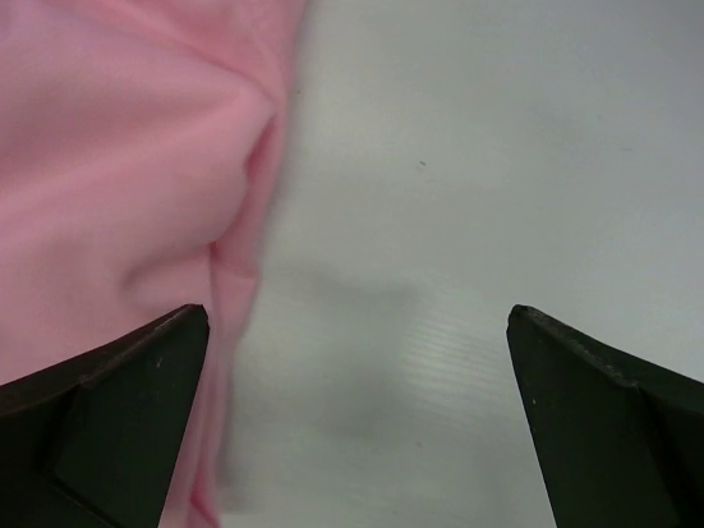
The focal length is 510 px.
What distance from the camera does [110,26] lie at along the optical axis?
0.511 ft

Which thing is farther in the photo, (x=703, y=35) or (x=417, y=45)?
(x=703, y=35)

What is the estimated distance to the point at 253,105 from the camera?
162 mm

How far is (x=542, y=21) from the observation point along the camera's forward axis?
8.10 inches

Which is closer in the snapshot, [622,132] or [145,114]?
[145,114]

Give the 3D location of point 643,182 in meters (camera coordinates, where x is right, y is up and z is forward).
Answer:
(0.126, 0.035, 0.215)

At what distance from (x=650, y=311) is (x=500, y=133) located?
0.329 feet

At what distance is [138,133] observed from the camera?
0.154 metres

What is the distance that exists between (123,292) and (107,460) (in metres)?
0.070

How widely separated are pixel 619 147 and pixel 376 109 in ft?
0.356

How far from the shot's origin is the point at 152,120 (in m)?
0.154

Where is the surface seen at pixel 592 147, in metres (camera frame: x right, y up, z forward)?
(0.101, 0.049, 0.209)

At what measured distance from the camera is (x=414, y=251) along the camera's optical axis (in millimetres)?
190

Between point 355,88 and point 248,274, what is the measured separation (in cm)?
7.9

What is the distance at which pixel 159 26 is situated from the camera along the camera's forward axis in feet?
0.538

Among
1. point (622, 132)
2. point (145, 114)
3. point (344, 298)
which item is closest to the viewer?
point (145, 114)

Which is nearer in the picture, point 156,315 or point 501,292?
point 156,315

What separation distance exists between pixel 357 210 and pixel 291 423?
79 millimetres

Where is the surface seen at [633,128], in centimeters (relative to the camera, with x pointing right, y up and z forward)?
(12.2, 5.9, 21.4)

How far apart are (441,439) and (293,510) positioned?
59 millimetres

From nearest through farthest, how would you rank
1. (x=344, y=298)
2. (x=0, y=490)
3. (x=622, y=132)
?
(x=0, y=490) < (x=344, y=298) < (x=622, y=132)

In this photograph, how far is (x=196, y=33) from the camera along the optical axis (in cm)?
16.8

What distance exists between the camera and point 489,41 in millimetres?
200
